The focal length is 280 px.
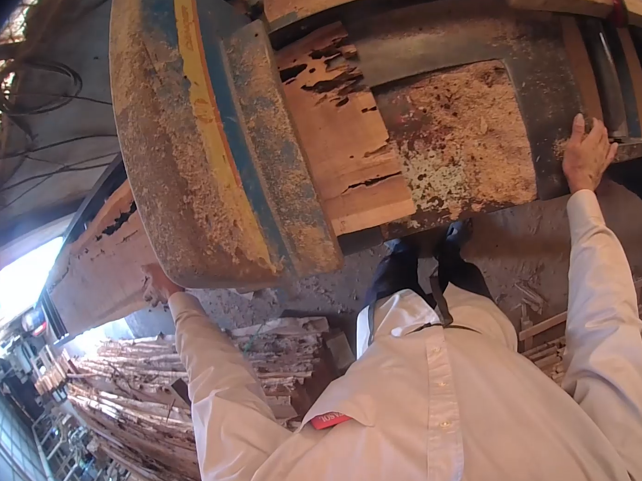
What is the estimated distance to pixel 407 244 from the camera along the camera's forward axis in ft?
4.05

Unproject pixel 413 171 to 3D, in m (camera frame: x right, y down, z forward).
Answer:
(0.156, -0.122, 0.464)

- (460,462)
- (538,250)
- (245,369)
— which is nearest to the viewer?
(460,462)

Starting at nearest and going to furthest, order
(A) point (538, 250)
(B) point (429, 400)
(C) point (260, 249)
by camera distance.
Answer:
(B) point (429, 400)
(C) point (260, 249)
(A) point (538, 250)

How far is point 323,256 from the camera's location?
371 mm

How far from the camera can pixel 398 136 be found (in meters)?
0.45

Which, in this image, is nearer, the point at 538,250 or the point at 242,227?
the point at 242,227

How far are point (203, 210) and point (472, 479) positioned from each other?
1.032 ft

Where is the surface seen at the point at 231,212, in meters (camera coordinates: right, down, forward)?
(-0.092, -0.029, 0.281)

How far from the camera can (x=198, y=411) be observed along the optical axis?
316mm

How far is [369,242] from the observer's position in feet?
1.70

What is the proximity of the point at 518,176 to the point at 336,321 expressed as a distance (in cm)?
163.4

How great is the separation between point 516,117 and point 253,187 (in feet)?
1.43

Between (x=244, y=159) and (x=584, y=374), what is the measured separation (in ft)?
1.56

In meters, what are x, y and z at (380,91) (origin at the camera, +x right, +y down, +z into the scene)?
(0.093, -0.262, 0.437)

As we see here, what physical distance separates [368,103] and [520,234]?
1272mm

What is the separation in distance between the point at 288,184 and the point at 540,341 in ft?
5.98

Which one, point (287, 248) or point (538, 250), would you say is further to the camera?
point (538, 250)

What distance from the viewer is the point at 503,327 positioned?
1.632ft

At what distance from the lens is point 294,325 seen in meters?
1.53

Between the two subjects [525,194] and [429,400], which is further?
[525,194]

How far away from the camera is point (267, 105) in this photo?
328 mm

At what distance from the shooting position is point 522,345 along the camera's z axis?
4.351 ft
